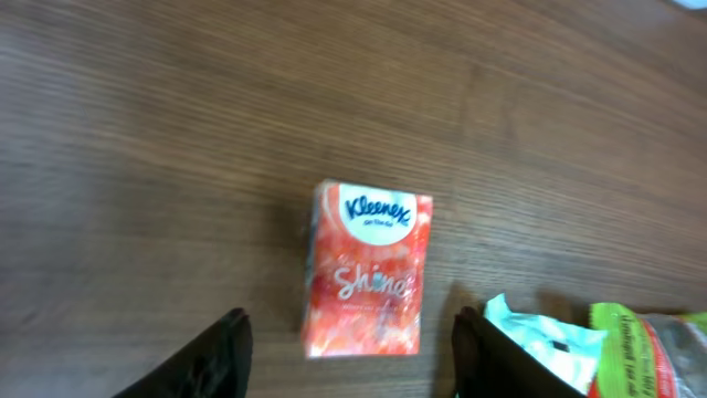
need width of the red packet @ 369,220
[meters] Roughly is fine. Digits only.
0.05
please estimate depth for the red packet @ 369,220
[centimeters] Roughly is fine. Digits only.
15
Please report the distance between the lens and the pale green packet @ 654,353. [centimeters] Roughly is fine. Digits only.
20
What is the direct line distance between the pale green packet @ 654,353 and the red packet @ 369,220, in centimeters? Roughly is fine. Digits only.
19
